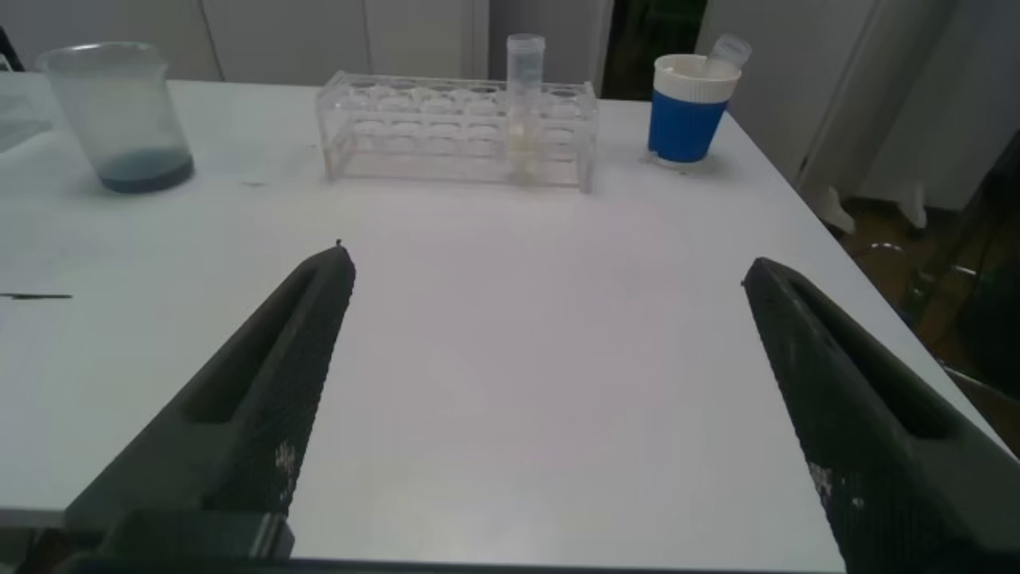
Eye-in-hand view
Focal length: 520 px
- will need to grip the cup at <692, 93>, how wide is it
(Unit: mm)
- About 64 millimetres.
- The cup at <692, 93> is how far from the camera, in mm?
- Roughly 458 millimetres from the viewpoint.
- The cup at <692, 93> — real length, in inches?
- Somewhere around 4.0 inches.
